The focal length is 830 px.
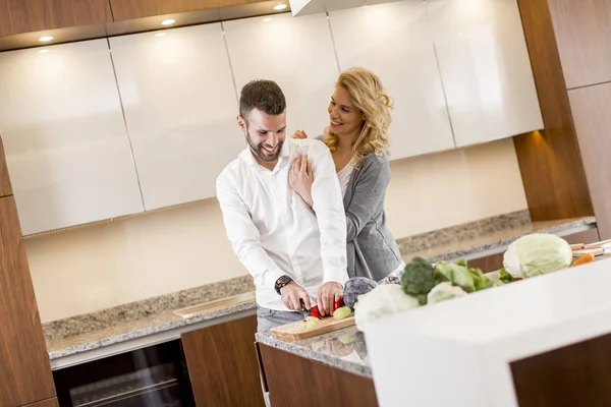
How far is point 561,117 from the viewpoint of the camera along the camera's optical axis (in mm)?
4254

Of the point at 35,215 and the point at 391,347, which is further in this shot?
the point at 35,215

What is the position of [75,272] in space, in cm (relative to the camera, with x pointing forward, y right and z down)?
(396, -109, 33)

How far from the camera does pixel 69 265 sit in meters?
3.95

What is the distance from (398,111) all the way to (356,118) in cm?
116

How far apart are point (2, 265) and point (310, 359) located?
188 centimetres

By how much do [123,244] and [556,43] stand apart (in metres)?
2.37

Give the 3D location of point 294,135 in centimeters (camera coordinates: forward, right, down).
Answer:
(315, -4, -26)

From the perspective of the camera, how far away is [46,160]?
3.62 metres

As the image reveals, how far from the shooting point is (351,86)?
117 inches

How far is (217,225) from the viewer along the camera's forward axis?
420 cm

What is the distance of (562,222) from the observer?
4.22 metres

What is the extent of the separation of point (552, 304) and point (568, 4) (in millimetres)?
3161

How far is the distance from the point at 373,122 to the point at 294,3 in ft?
1.95

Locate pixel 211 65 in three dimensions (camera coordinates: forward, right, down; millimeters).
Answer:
(3885, -440, -645)

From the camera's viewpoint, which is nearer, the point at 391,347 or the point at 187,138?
the point at 391,347

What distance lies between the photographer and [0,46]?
3.58m

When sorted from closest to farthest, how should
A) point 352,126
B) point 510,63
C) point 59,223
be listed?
point 352,126 < point 59,223 < point 510,63

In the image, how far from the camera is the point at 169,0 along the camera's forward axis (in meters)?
3.67

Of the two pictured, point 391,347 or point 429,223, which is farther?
point 429,223

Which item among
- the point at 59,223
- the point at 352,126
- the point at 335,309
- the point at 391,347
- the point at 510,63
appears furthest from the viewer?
the point at 510,63

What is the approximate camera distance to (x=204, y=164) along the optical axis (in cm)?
385

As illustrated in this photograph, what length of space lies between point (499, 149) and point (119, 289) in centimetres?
223
